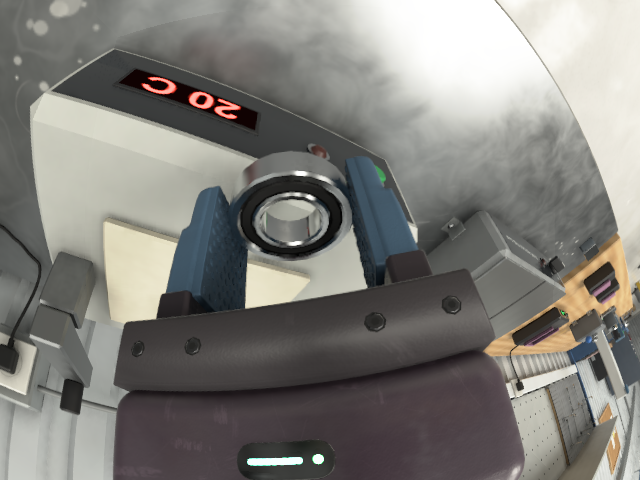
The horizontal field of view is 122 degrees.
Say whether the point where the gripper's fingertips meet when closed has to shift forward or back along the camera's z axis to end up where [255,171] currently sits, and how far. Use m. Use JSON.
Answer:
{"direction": "back", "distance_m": 0.022}

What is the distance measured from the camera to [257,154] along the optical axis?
0.567 feet

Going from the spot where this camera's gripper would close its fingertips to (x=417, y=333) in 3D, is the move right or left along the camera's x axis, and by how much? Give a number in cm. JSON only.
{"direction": "right", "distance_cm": 3.3}

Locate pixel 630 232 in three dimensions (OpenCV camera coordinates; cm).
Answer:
(370.7, -9.0, 219.6)

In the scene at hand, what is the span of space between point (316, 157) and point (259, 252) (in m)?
0.050

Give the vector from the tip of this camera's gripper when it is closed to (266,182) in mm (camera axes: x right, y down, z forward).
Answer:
(-6, -5, -25)

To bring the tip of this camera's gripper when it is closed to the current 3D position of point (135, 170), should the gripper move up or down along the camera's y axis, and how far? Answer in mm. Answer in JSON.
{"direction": "up", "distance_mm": 24}

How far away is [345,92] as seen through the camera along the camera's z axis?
9.63 inches

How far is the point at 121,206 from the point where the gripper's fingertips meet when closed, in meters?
0.120

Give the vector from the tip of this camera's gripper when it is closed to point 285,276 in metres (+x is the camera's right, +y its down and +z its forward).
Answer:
(-0.013, 0.043, 0.093)

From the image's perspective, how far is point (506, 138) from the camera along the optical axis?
290mm

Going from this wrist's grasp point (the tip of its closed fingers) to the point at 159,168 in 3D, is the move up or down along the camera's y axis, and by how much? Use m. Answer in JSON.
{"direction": "up", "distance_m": 0.024}

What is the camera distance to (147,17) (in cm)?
16.5

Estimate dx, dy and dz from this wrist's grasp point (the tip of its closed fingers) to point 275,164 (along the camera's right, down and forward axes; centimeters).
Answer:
(-0.3, -1.2, -2.4)

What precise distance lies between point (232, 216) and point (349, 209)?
47 mm

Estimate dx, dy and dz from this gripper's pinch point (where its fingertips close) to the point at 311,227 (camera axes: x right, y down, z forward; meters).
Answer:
(0.009, 0.010, 0.003)

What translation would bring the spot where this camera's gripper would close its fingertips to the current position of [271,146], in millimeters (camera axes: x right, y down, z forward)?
(-19, -45, 57)

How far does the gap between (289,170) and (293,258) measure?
0.049 meters

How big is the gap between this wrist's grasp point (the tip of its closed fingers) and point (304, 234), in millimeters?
15

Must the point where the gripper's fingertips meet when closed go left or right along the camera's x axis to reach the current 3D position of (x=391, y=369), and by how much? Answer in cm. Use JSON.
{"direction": "right", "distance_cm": 2.8}
